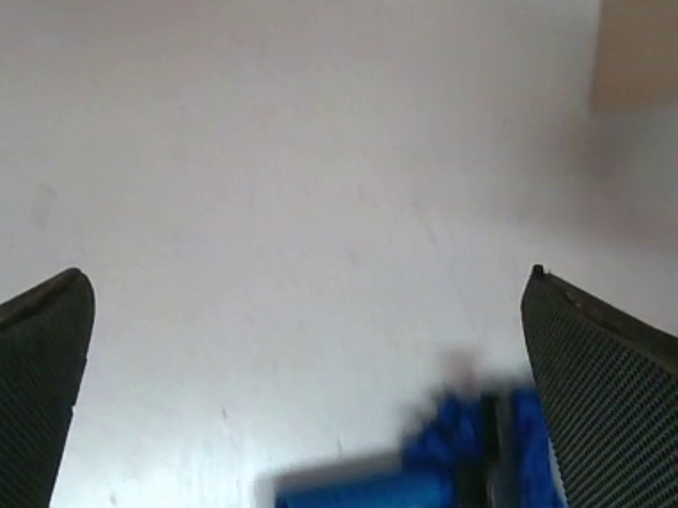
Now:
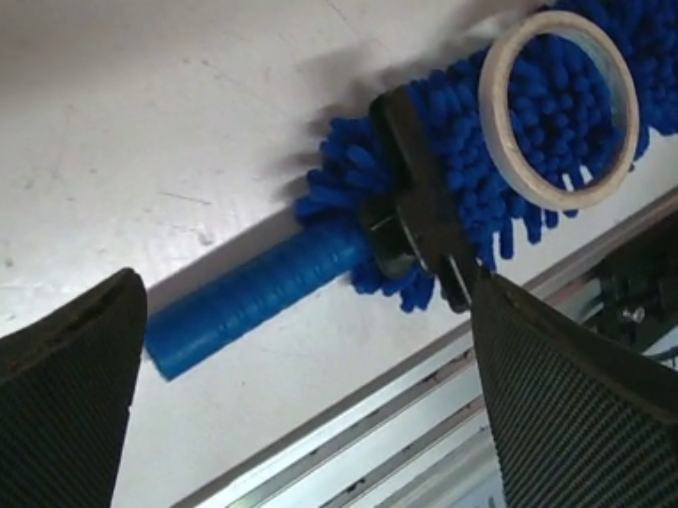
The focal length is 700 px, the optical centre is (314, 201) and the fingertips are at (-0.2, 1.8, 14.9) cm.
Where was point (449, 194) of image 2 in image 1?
[520, 480]
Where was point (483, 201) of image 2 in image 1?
[539, 496]
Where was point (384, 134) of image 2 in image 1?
[488, 415]
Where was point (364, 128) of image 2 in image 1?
[473, 408]
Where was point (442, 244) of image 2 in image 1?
out of view
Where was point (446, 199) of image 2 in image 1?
[518, 481]
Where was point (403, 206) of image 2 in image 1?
[491, 473]
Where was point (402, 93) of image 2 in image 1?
[502, 393]
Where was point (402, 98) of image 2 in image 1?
[503, 396]
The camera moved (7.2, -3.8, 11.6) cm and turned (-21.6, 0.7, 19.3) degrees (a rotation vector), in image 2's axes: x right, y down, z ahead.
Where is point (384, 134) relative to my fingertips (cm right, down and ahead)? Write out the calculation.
Match in image 1: (488, 415)
Lens distortion: small
With the camera's turn undone = (488, 415) rotated by (21.6, -0.7, -19.3) degrees = (490, 84)
Parallax in x = 490 − 384 = 106 px
Pixels from centre = 490 − 314 = 176 px
Depth = (focal length × move right − pixels from centre × move ahead) / parallax = (700 × 7.2 − 176 × 11.6) / 106 = (5040 − 2041.6) / 106 = 2998.4 / 106 = 28.3 cm
Right of the camera = (x − centre x) × depth / focal length = (384 − 314) × 28.3 / 700 = 2.8 cm
Down from the camera = (y − centre y) × depth / focal length = (134 − 201) × 28.3 / 700 = -2.7 cm
From the fingertips = (right, down, depth) − fingertips = (2.8, -2.7, 28.3) − (-0.2, 1.8, 14.9) = (3.0, -4.5, 13.4) cm
If I closed now, would that point be between the fingertips? no
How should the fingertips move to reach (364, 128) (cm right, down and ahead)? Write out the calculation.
Match in image 1: (473, 408)
Lens distortion: small
With the camera's turn undone = (473, 408) rotated by (21.6, -0.7, -19.3) degrees = (475, 82)
Parallax in x = 475 − 364 = 111 px
Pixels from centre = 475 − 314 = 161 px
Depth = (focal length × move right − pixels from centre × move ahead) / parallax = (700 × 7.2 − 161 × 11.6) / 111 = (5040 − 1867.6) / 111 = 3172.4 / 111 = 28.6 cm
Right of the camera = (x − centre x) × depth / focal length = (364 − 314) × 28.6 / 700 = 2.0 cm
Down from the camera = (y − centre y) × depth / focal length = (128 − 201) × 28.6 / 700 = -3.0 cm
From the fingertips = (right, down, depth) − fingertips = (2.0, -3.0, 28.6) − (-0.2, 1.8, 14.9) = (2.2, -4.8, 13.7) cm
If I closed now, would that point be between the fingertips? no
